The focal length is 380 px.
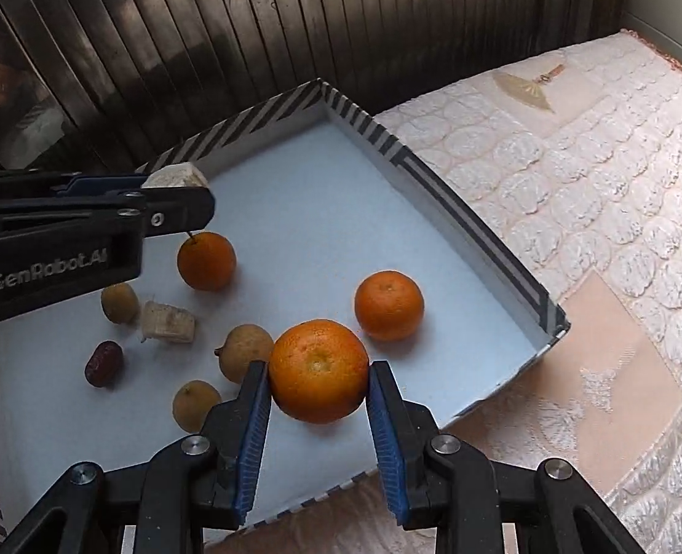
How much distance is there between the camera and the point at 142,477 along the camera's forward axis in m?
0.067

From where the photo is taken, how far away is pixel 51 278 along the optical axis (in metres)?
0.064

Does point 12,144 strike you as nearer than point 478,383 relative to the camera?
No

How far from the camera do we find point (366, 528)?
140 millimetres

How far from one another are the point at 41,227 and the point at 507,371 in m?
0.186

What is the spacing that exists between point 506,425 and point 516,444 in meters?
0.011

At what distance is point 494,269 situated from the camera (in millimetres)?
175

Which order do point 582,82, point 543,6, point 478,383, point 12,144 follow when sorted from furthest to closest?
1. point 543,6
2. point 582,82
3. point 12,144
4. point 478,383

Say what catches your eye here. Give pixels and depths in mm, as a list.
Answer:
- dark red date [104, 363]: 178 mm
- pale chunk [168, 321]: 171 mm

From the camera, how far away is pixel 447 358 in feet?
0.567

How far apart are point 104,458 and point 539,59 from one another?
1.588 ft

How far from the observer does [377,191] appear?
0.752ft

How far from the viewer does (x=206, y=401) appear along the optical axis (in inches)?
6.20

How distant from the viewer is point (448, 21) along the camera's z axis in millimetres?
370

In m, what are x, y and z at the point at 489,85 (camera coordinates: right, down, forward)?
(0.131, -0.164, 0.280)

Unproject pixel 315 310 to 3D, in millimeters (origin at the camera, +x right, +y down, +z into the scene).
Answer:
(-13, 17, 194)

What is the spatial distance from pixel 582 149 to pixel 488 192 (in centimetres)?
10.2

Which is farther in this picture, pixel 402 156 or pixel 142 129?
pixel 142 129
